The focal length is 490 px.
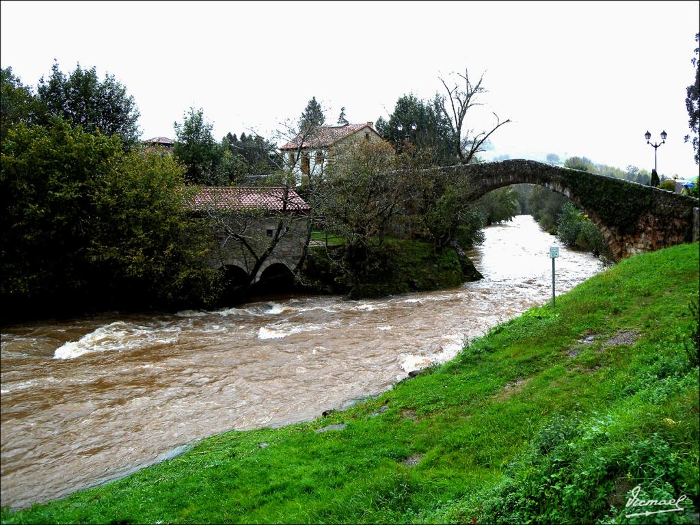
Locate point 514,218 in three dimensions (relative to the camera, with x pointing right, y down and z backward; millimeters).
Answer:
(23465, -6293, -69688)

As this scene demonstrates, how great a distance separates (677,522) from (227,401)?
8.68 m

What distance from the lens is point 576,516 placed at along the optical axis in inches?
159

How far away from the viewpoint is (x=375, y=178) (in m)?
24.7

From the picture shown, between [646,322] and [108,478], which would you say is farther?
[646,322]

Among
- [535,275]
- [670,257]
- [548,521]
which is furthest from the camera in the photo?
[535,275]

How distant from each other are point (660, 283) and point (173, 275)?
1567 centimetres

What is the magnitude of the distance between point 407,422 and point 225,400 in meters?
4.77

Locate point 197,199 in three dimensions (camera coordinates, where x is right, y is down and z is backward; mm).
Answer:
(-6659, -2768, -21375)

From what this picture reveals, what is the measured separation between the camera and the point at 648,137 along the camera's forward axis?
67.2 ft

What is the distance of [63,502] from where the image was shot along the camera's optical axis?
4598 millimetres

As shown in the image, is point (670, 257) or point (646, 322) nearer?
point (646, 322)

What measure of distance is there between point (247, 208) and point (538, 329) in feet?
47.8

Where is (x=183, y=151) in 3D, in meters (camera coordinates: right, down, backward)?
(-10.82, -7.22, -31.75)

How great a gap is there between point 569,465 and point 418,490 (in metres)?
1.62

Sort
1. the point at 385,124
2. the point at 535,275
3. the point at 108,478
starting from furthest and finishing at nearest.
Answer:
1. the point at 385,124
2. the point at 535,275
3. the point at 108,478

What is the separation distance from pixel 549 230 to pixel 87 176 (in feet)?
143

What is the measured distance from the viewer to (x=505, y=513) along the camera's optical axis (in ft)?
14.3

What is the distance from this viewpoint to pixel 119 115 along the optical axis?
29859mm

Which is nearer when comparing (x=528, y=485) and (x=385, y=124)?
(x=528, y=485)

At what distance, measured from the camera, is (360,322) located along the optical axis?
59.2ft

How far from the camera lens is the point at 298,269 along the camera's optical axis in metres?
23.4

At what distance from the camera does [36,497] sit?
3.79m
